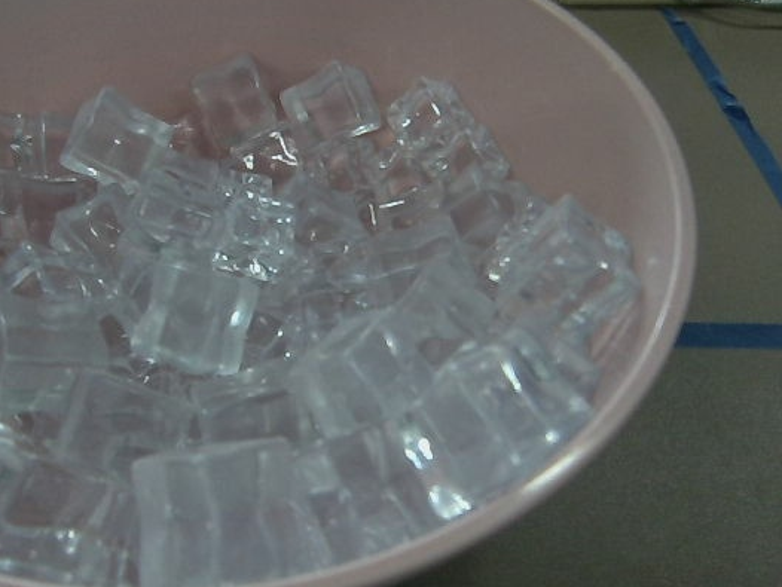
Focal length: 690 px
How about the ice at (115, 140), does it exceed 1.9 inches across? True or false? false
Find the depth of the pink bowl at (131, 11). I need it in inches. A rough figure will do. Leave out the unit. 8
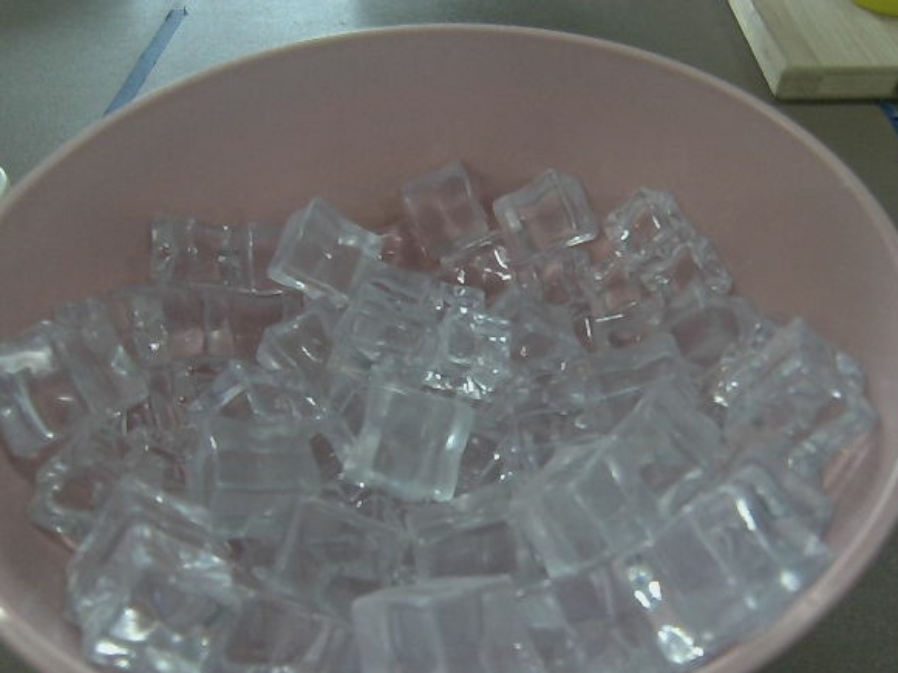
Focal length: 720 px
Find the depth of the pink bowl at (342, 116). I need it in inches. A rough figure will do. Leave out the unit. 9
